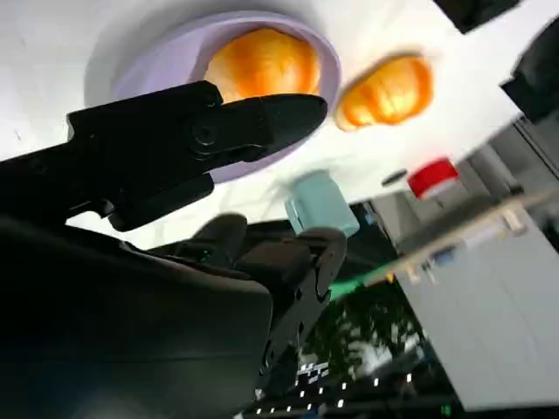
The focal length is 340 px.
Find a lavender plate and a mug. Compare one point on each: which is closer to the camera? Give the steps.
Lavender plate: pixel (177, 61), depth: about 22.9 cm
Mug: pixel (315, 204), depth: about 47.9 cm
Compare the depths: 22.9 < 47.9
Closer to the camera: lavender plate
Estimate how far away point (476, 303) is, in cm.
219.6
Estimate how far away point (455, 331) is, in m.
2.32
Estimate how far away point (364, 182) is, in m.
0.65
